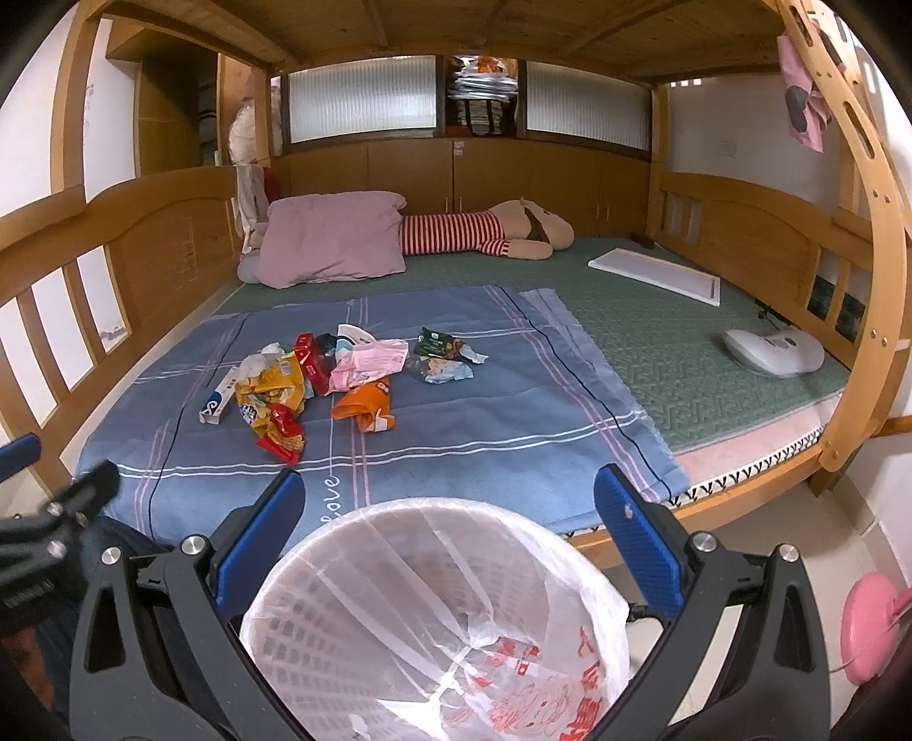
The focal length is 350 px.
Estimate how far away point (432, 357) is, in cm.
59.1
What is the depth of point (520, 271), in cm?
106.5
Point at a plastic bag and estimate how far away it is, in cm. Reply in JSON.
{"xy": [439, 622], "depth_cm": 32.8}
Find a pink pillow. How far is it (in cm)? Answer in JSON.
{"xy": [331, 245], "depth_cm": 102.6}
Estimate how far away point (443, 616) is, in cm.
32.8
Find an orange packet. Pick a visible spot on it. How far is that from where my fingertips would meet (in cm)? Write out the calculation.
Where the fingertips would meet: pixel (454, 466), depth ≈ 12.9 cm
Orange packet: pixel (365, 405), depth ≈ 44.8 cm
Forward = object depth - fingertip depth = 44.8 - 12.9 = 31.9 cm
Right of the fingertips ≈ -11.3 cm
Down from the fingertips ≈ 1.0 cm
Distance = √(forward² + right² + down²) = √(31.9² + (-11.3)² + 1.0²) = 33.9 cm
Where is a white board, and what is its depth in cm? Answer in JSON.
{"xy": [656, 274], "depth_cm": 108.2}
